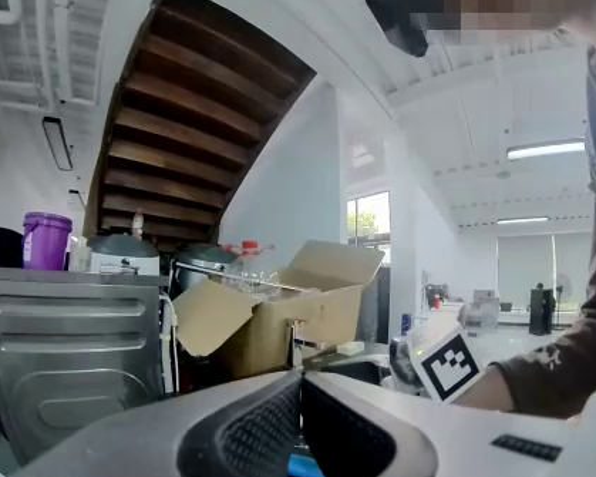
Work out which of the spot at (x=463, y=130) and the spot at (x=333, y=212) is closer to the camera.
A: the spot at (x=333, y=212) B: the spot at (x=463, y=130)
A
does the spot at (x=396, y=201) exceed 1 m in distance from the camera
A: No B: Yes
B
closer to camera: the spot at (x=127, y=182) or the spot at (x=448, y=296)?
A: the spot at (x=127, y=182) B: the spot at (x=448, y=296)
A
